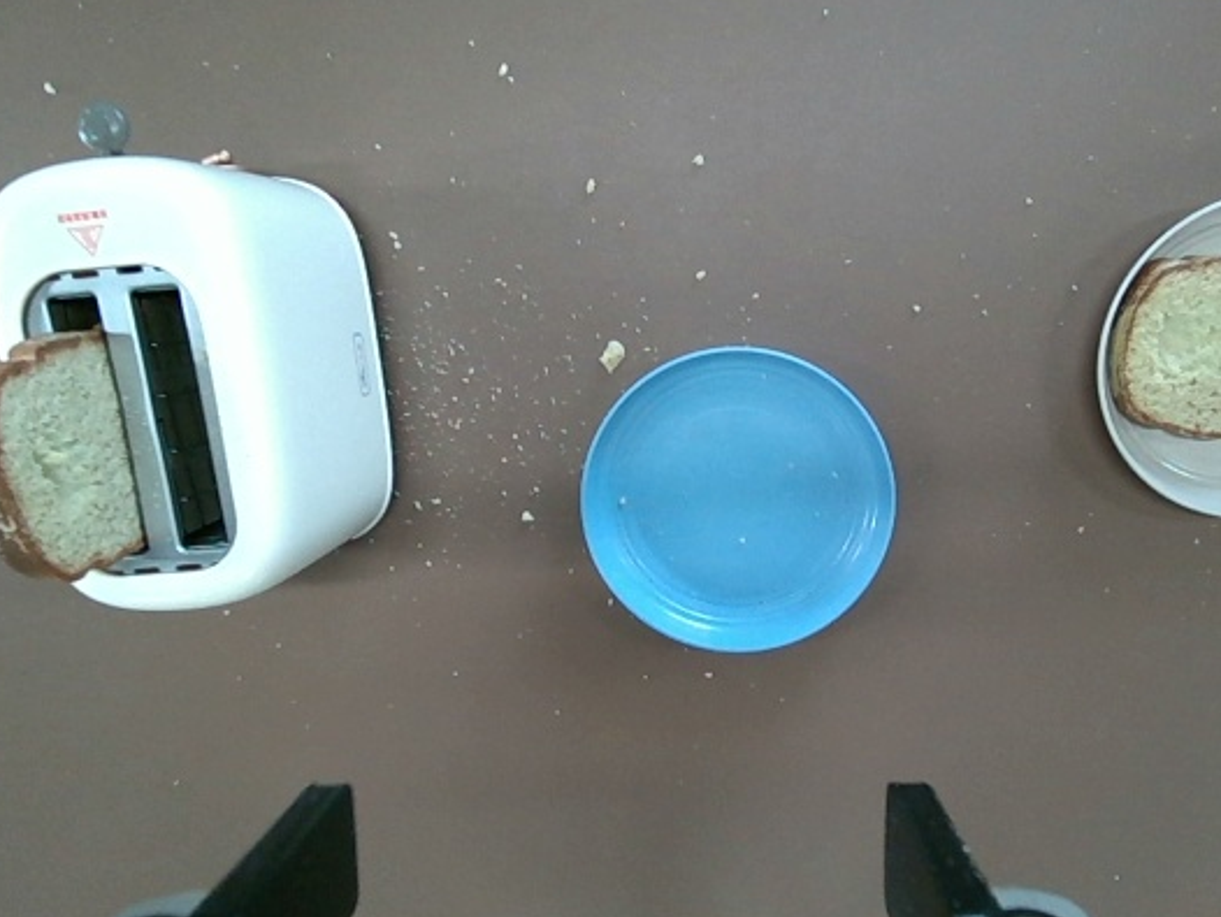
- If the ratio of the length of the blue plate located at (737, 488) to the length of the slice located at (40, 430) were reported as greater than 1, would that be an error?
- no
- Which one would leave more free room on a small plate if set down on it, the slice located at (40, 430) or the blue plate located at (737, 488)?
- the slice
